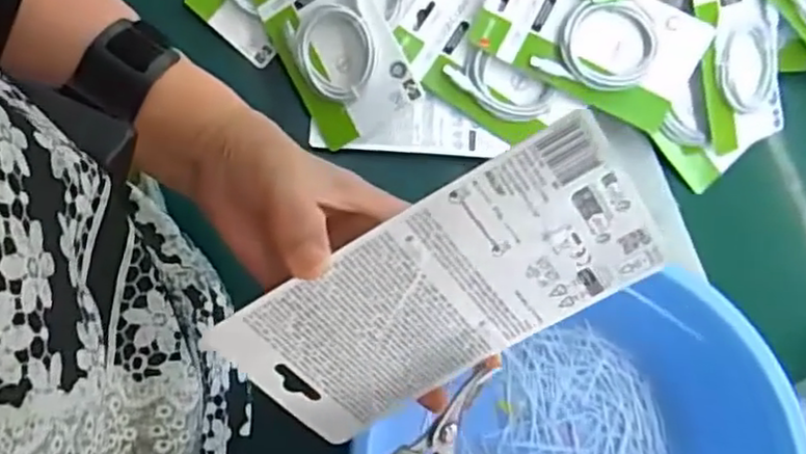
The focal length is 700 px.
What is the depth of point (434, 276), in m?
0.299
